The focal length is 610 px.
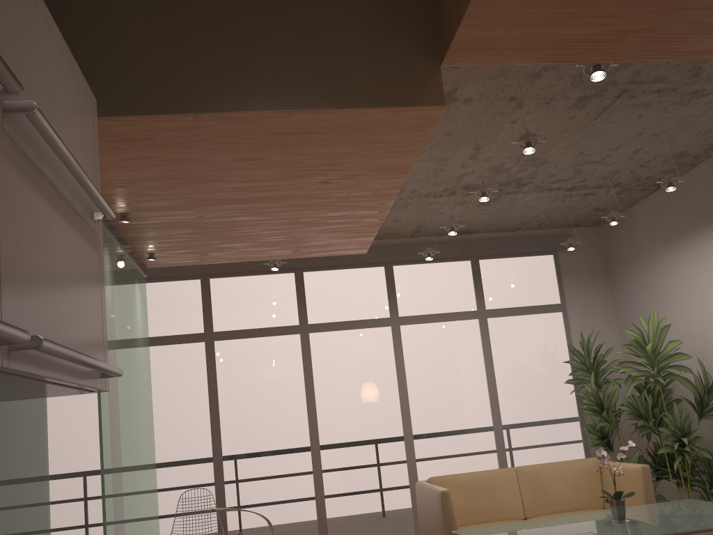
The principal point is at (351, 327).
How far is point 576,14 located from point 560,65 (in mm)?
1600

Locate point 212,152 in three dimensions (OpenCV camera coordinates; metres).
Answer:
(-0.61, -0.76, 2.68)

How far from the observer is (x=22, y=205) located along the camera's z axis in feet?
3.30

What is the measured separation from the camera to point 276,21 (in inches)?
96.7

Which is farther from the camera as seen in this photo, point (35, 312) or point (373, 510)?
point (373, 510)

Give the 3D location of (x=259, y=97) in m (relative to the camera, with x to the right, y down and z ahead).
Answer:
(-0.36, -0.89, 2.40)

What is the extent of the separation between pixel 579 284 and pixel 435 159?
10.4ft

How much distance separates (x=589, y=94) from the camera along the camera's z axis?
414cm

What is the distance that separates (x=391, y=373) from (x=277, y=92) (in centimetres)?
465

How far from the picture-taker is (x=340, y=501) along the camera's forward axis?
648 cm

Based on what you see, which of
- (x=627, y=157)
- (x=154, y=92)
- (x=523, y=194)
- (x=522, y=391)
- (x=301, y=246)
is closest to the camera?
(x=154, y=92)

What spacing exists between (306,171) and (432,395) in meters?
4.25

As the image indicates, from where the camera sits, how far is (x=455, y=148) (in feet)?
15.7

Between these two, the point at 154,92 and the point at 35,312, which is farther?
the point at 154,92

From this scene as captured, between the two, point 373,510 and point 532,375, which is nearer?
point 373,510

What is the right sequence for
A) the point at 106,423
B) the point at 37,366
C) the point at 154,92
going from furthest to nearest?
the point at 106,423
the point at 154,92
the point at 37,366

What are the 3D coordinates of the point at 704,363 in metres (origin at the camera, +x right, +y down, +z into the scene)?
(3.35, 0.34, 5.84)

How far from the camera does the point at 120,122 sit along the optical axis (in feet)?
7.72

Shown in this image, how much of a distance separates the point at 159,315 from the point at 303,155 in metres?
4.21

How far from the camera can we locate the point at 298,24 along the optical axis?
2467 millimetres

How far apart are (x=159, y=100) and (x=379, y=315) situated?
15.4 feet

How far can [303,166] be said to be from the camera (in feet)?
9.60

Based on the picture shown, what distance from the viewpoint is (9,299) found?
92 cm
